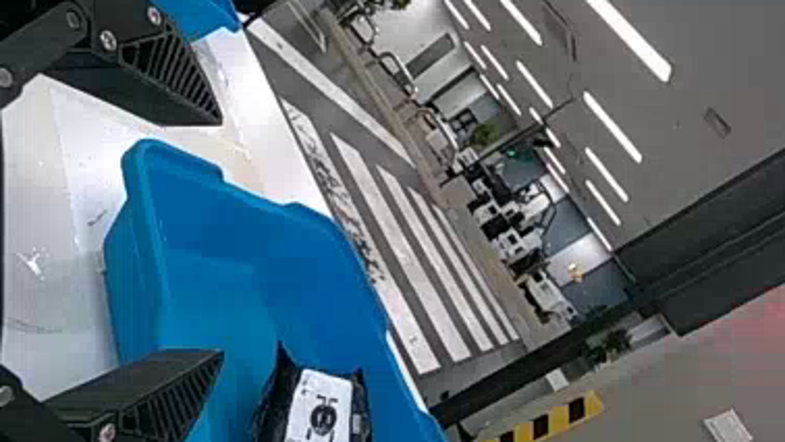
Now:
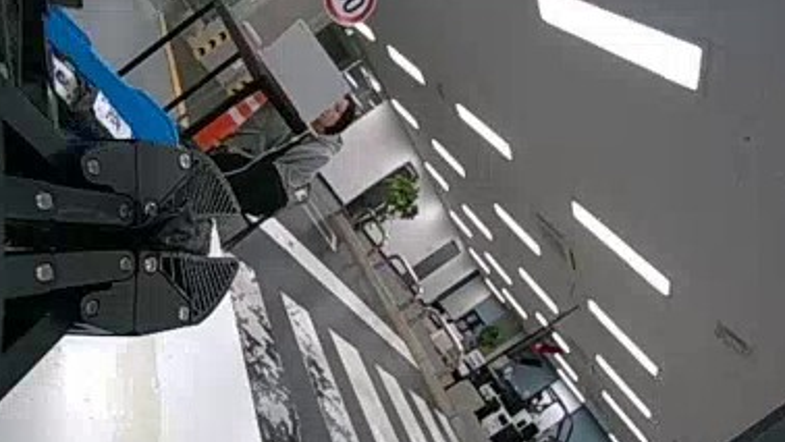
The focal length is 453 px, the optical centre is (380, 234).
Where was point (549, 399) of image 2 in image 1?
[536, 190]
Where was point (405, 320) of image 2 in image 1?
[401, 122]
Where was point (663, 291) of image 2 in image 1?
[663, 78]
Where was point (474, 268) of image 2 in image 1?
[469, 64]
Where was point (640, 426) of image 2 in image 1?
[616, 209]
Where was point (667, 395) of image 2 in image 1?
[646, 181]
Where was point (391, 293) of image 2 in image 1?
[385, 94]
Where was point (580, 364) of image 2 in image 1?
[569, 156]
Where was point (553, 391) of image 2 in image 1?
[541, 183]
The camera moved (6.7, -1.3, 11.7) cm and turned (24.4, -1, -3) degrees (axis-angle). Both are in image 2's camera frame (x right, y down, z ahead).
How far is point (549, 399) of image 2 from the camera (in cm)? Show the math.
Match in image 1: (536, 190)
Lens distortion: small
With the camera's turn undone = (536, 190) rotated by (-24.4, 1, 3) degrees = (551, 398)
Parallax in x = 551 - 549 = 2 px, too small to triangulate
Depth ≈ 874.1 cm
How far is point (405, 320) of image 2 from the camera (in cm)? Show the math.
Match in image 1: (401, 122)
Lens distortion: small
With the camera's turn undone = (401, 122) rotated by (-24.4, 1, 3) degrees = (409, 319)
Parallax in x = 409 - 405 = 4 px, too small to triangulate
Depth ≈ 770.5 cm
